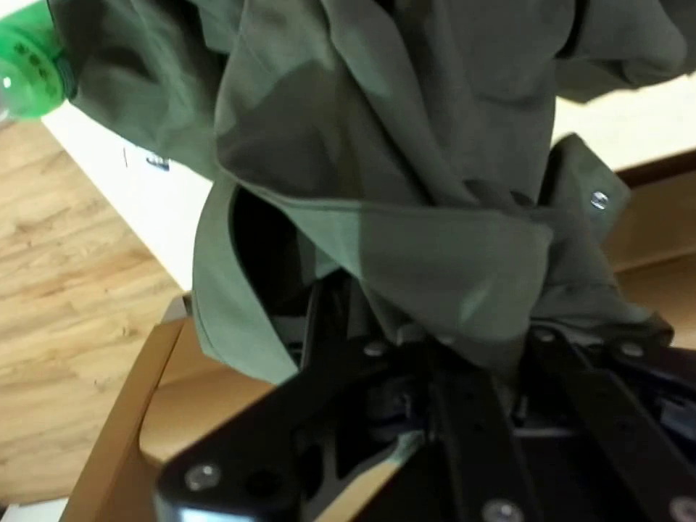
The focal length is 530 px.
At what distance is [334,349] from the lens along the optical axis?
0.395ft

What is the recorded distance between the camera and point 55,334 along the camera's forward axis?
1.489 meters

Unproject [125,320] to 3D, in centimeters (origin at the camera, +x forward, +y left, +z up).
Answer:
(143.9, 58.9, -15.9)

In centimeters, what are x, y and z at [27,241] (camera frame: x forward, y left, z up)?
(128.1, 74.8, 4.6)

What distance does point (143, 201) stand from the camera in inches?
24.84

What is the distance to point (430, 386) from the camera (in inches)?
4.03

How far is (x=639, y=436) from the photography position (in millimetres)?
84

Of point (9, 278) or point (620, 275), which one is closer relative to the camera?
point (620, 275)

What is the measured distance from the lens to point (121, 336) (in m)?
1.479

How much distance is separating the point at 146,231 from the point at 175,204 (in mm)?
60

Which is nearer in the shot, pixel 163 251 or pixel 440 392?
pixel 440 392

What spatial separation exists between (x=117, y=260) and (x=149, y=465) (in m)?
0.515

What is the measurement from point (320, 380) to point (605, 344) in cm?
7.0

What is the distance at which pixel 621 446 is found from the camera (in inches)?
3.21

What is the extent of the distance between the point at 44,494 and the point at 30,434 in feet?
1.515

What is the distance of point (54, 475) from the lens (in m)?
2.027

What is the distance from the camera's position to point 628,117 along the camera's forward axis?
1.722 ft

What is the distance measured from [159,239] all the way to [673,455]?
0.656 meters

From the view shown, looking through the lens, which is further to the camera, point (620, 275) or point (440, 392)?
point (620, 275)

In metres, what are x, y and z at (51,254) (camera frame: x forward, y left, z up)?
(1.303, 0.706, 0.015)

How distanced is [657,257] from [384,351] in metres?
0.833

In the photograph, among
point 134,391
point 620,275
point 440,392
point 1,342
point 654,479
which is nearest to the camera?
point 654,479

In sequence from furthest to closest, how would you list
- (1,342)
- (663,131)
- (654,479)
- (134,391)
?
(1,342), (134,391), (663,131), (654,479)
